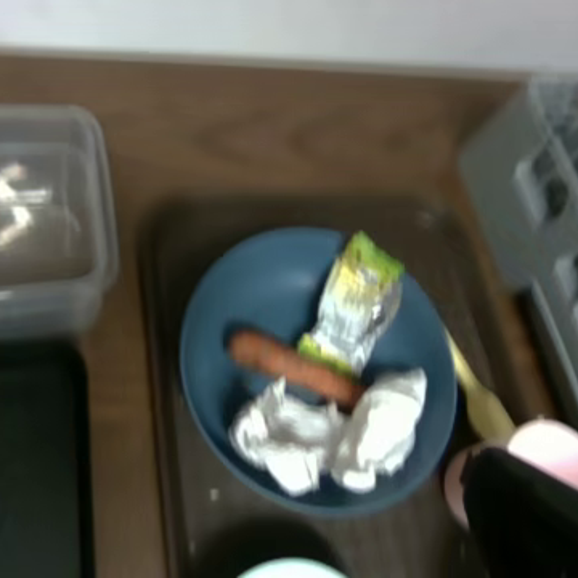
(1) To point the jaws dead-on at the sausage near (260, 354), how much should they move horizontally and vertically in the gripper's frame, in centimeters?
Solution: Right by 2.4 cm, then down by 13.3 cm
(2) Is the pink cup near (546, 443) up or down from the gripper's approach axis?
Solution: Down
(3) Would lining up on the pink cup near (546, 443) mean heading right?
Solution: Yes
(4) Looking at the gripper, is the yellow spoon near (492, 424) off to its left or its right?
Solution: Right
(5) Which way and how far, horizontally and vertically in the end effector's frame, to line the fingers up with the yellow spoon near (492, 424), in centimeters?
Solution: Right by 21.0 cm, then down by 20.5 cm
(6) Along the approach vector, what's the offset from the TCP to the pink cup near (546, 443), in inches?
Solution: 7.4 in
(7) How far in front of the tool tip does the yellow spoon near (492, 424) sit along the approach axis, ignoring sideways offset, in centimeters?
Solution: 25.2 cm
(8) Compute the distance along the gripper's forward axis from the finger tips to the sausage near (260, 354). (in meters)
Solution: 0.245 m
